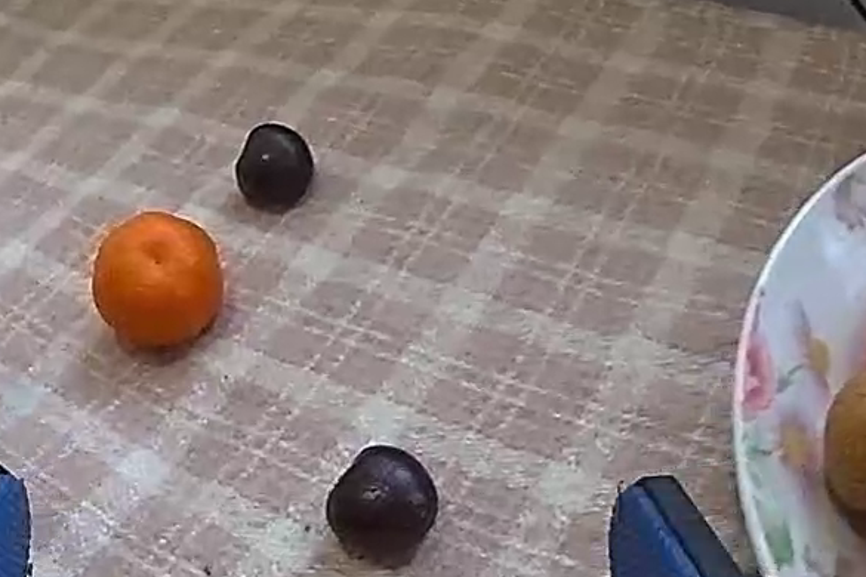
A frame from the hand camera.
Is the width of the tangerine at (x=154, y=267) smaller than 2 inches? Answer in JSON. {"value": true}
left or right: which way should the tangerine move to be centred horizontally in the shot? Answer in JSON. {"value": "right"}
